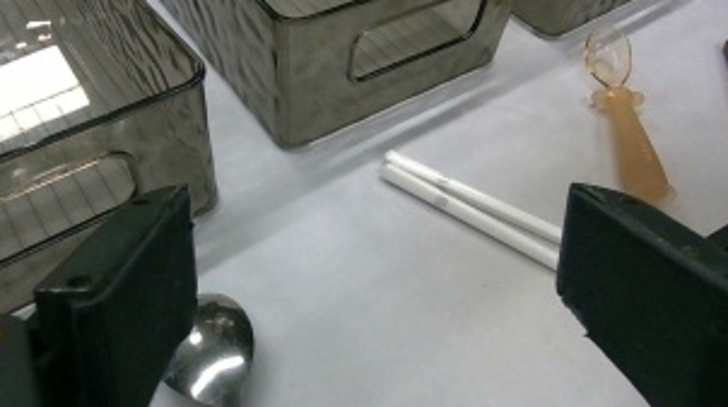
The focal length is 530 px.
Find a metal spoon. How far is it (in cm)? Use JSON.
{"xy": [210, 362], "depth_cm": 18.0}
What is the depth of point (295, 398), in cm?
18.6
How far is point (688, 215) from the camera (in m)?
0.252
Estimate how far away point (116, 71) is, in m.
0.282
